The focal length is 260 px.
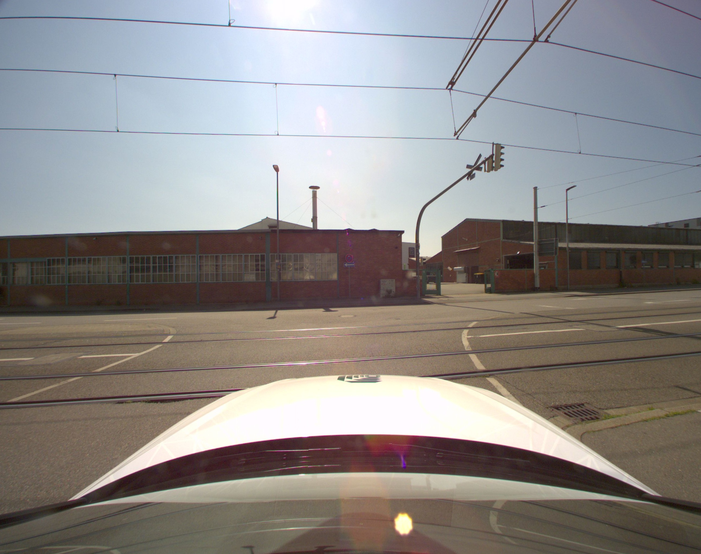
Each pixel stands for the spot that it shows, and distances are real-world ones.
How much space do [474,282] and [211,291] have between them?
30.6m

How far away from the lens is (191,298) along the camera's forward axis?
1895cm

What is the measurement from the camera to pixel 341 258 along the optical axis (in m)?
19.7

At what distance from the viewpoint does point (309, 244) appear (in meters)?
19.4

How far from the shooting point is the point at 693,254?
94.2 ft

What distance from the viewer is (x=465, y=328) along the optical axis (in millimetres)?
7482

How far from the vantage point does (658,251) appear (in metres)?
27.4

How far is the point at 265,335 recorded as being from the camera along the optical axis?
285 inches

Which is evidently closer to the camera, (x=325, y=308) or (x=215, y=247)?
(x=325, y=308)

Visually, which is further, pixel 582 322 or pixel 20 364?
pixel 582 322

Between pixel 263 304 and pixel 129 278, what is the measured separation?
33.9 ft

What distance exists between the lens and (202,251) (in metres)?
18.9

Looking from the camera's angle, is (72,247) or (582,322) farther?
(72,247)

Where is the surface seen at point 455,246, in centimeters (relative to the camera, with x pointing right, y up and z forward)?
(1480, 426, 3876)

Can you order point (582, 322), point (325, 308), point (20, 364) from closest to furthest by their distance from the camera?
1. point (20, 364)
2. point (582, 322)
3. point (325, 308)

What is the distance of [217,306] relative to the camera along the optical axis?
60.3 feet

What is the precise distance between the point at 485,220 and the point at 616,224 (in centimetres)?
2519

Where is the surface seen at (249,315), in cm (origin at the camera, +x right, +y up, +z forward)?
(-487, -183, 1205)

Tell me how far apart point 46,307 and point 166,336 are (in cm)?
2103

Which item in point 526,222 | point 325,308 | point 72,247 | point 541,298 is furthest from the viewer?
point 526,222

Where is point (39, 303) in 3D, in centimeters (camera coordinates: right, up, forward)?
(-2382, -212, 1978)

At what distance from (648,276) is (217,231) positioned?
134ft

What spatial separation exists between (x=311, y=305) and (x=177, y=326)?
7.89m
